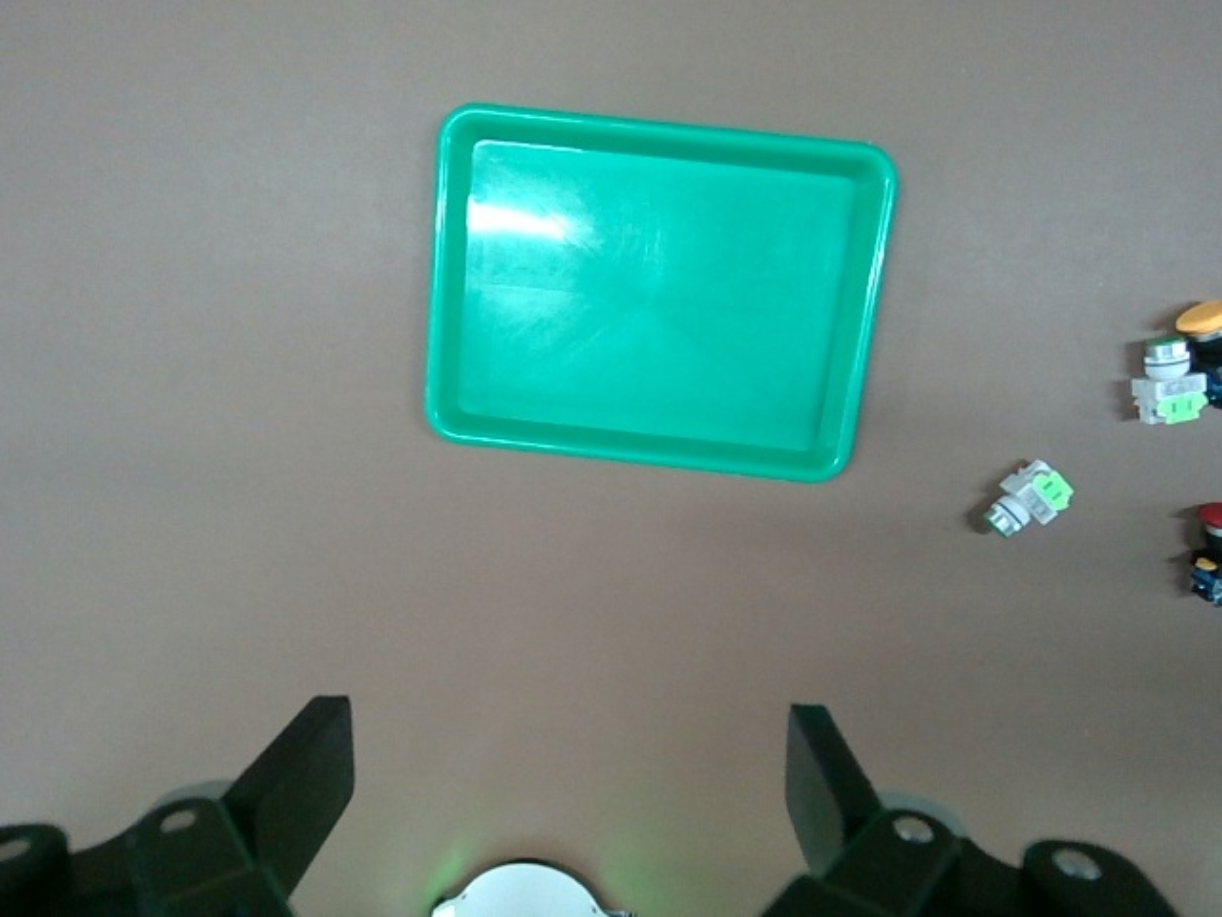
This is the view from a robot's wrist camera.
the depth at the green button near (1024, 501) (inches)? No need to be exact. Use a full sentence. Measured from the camera, the green button near (1024, 501) is 23 inches away.
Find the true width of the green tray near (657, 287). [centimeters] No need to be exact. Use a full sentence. The green tray near (657, 287) is approximately 34 centimeters in width.
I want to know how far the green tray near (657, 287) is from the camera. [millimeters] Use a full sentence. From the lens, the green tray near (657, 287) is about 579 millimeters away.
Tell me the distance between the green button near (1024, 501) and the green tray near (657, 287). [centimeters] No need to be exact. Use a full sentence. From the green button near (1024, 501) to the green tray near (657, 287) it is 34 centimeters.
